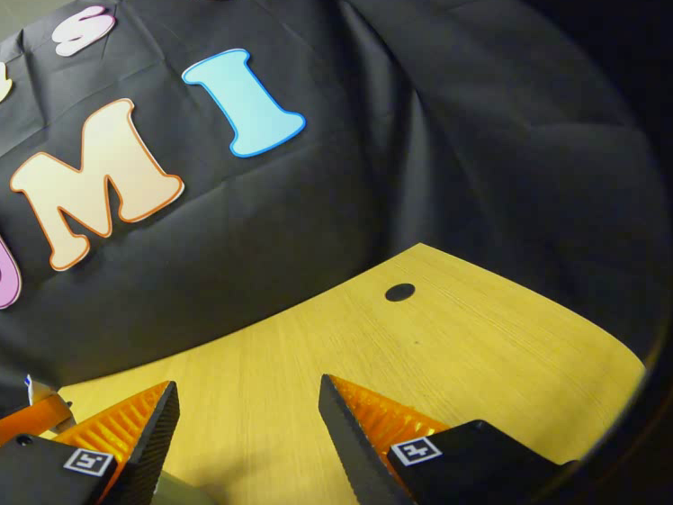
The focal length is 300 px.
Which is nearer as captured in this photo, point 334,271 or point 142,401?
point 142,401

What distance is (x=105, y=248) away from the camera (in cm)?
47.1

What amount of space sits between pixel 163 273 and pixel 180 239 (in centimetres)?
9.2

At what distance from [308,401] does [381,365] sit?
105mm

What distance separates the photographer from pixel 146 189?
1.594 feet

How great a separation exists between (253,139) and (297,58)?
26.1 cm

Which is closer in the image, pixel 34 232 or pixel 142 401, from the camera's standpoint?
pixel 142 401

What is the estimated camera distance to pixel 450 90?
0.55 metres

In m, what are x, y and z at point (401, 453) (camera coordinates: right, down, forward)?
(0.029, 0.072, 0.073)

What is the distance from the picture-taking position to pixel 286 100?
0.53m

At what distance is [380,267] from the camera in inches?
24.21

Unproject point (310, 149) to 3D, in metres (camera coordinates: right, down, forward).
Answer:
(-0.041, -0.239, 0.564)

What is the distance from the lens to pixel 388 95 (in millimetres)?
589

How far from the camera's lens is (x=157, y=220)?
505 millimetres

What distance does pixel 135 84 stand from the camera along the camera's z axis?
43.2cm

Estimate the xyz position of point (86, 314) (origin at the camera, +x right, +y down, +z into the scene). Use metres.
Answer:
(-0.567, 0.169, 0.471)

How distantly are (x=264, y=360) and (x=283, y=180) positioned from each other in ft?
1.28

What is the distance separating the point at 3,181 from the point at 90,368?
0.63 meters

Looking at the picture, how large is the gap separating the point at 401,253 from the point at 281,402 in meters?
0.44

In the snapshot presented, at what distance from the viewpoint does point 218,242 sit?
0.55 meters

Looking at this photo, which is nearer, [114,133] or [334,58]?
[114,133]
